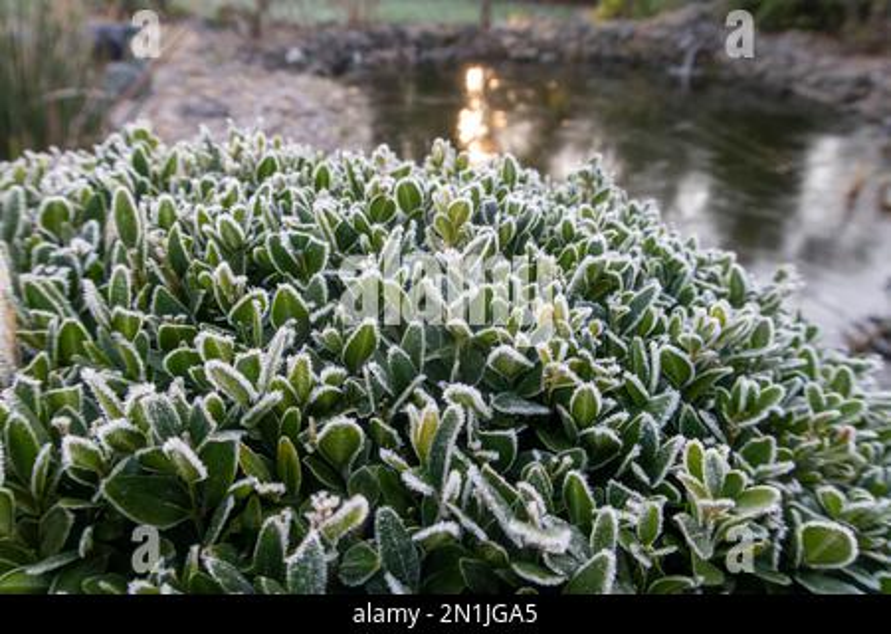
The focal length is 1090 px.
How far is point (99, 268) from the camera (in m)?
0.35
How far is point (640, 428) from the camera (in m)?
0.32
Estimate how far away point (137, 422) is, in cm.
31.1
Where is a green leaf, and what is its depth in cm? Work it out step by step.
Location: (147, 498)
Opposite edges: (101, 486), (191, 510)
Size in pixels = √((191 - 101)² + (510 - 486)²) = 93 px
Physical size ≈ 2.6 cm
Depth = focal length × physical size / size in pixels = 1090 × 2.6 / 93 = 30.5 cm
